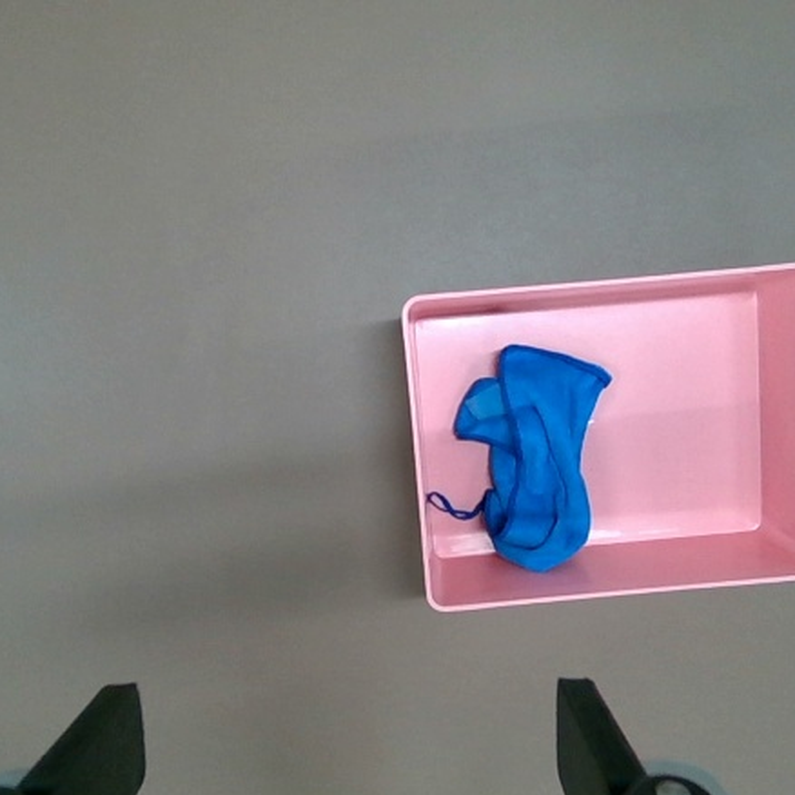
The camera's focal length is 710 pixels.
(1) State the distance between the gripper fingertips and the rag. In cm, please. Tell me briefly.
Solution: Close to 44.8 cm.
